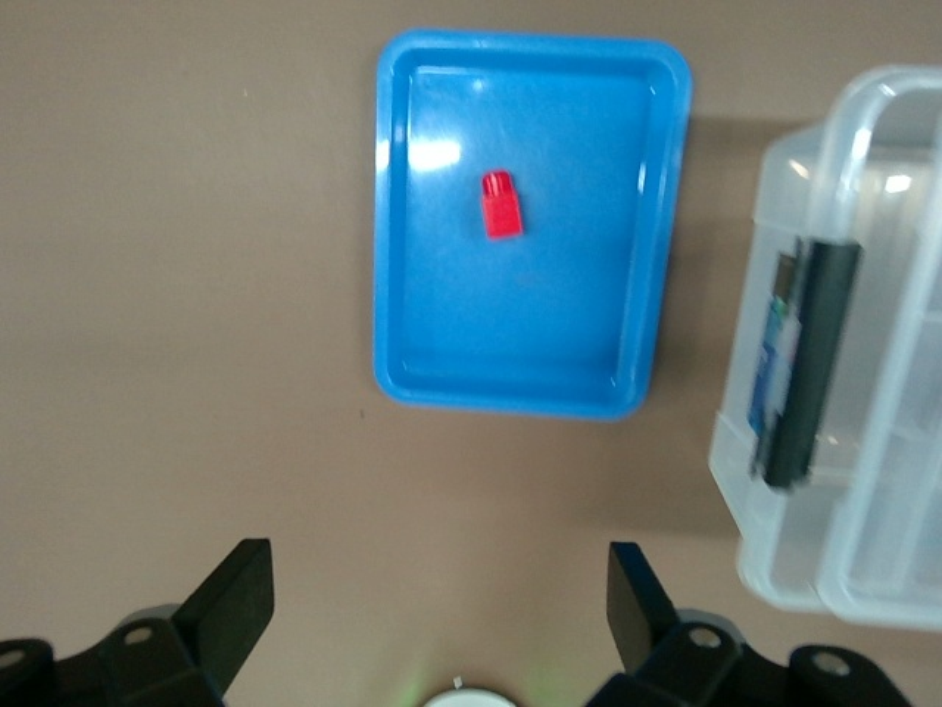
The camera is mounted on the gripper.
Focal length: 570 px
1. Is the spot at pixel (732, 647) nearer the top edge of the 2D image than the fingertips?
No.
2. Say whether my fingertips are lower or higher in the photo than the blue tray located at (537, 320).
In the photo, the fingertips appear lower than the blue tray located at (537, 320).
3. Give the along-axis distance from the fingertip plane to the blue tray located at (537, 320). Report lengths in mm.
401 mm.
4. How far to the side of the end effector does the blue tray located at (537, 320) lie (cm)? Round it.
That's 7 cm right.
